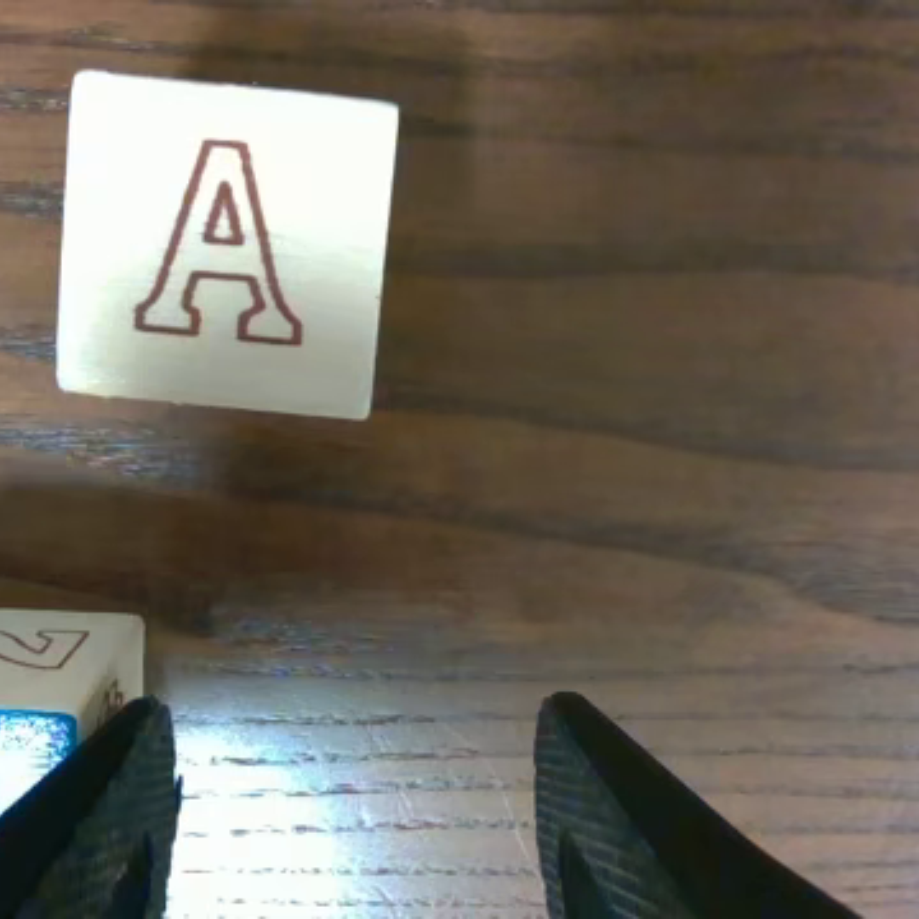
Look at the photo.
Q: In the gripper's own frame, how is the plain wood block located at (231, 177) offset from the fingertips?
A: left: 0.010 m, up: 0.063 m, forward: 0.007 m
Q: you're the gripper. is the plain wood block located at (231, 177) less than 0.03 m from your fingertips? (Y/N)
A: N
